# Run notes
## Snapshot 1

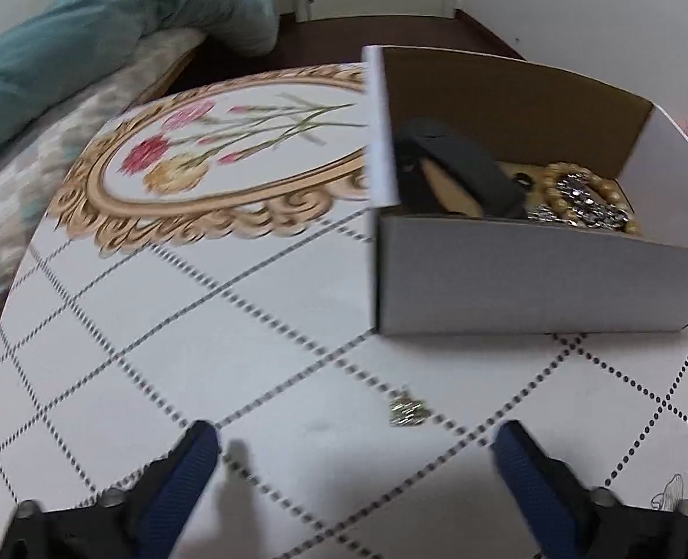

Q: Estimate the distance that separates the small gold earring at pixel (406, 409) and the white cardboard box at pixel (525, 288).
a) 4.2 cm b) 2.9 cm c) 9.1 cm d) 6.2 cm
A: d)
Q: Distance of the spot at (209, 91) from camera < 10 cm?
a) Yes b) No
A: b)
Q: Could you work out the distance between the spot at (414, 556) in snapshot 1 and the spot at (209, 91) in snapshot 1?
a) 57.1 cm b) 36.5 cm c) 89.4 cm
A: b)
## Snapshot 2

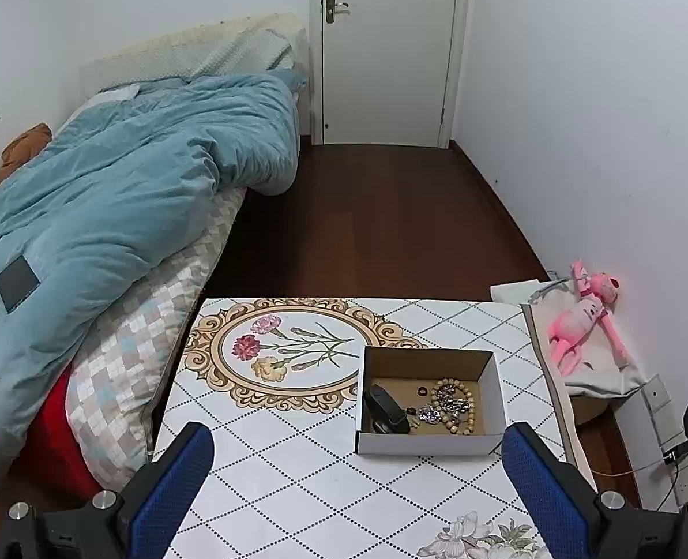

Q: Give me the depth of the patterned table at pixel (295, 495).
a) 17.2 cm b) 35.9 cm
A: b)
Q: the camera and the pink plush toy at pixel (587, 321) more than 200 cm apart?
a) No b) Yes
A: a)
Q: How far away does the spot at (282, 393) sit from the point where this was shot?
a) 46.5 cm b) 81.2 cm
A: a)
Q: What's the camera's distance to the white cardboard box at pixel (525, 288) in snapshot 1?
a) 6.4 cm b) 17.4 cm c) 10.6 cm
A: c)
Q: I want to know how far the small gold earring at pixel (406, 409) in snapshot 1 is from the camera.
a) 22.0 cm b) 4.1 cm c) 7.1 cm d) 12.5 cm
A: d)
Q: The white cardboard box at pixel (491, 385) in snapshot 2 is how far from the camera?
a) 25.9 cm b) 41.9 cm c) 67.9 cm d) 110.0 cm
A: b)
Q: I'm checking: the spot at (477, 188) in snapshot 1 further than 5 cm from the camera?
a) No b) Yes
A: b)
